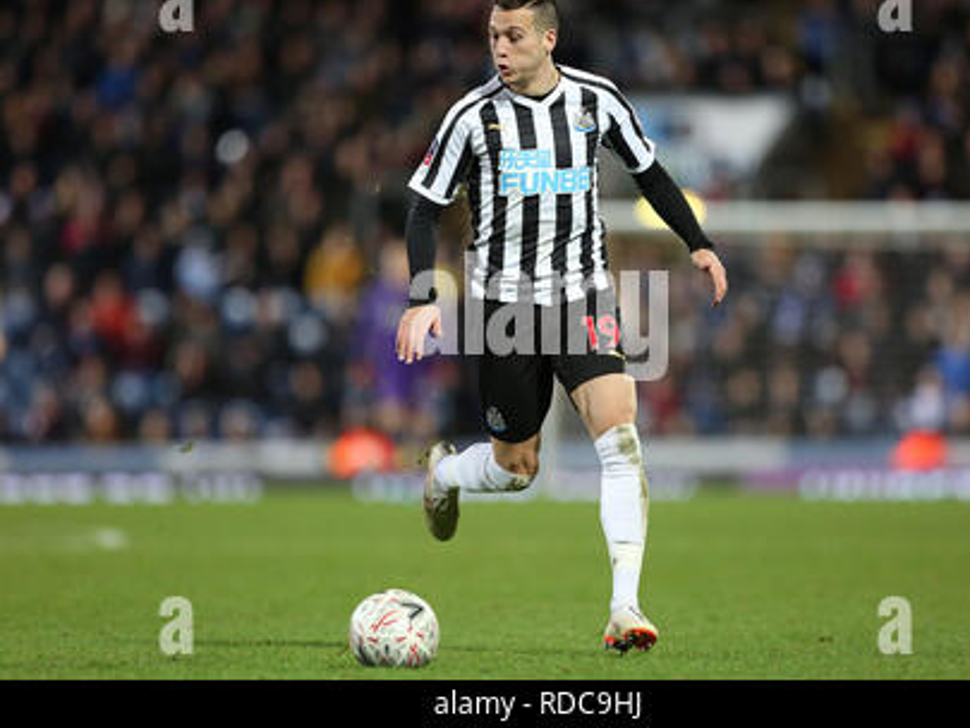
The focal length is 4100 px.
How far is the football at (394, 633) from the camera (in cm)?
1392.2
